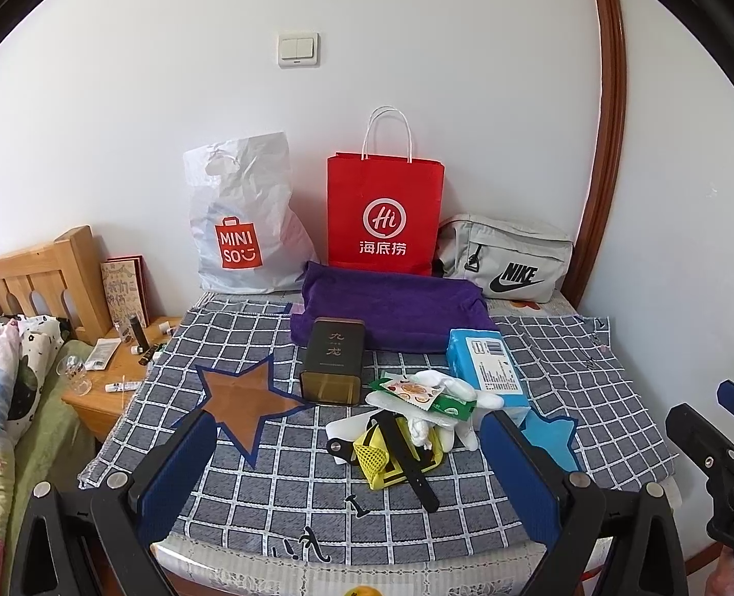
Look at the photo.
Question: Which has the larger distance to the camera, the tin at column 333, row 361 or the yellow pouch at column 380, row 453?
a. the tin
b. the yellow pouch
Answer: a.

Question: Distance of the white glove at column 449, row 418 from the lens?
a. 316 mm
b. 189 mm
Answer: a.

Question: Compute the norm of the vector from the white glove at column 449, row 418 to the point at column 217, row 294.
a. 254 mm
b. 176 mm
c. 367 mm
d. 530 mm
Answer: d.

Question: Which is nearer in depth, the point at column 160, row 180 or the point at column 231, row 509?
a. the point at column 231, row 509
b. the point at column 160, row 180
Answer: a.

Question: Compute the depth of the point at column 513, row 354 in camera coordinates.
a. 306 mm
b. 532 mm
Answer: b.

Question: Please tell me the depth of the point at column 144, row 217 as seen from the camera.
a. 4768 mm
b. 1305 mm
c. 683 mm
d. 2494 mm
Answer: c.

